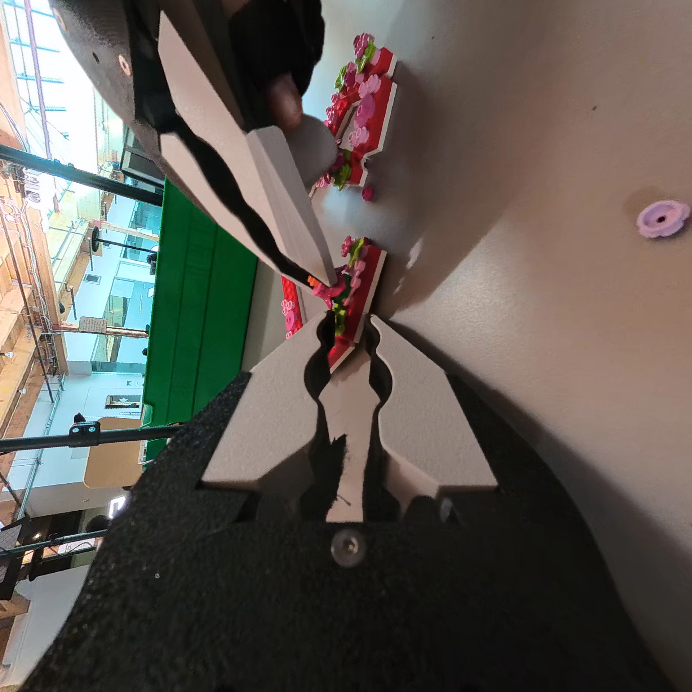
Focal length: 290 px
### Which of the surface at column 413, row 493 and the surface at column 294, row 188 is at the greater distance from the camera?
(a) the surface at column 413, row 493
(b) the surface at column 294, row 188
b

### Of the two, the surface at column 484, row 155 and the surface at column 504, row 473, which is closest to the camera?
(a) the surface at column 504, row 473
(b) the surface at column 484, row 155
a

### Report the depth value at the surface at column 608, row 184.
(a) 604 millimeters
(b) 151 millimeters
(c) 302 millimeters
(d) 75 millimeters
d

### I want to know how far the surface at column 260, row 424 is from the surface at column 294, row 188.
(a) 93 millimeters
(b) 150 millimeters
a

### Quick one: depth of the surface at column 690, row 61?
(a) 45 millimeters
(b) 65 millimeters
b

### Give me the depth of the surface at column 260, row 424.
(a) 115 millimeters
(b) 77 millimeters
b

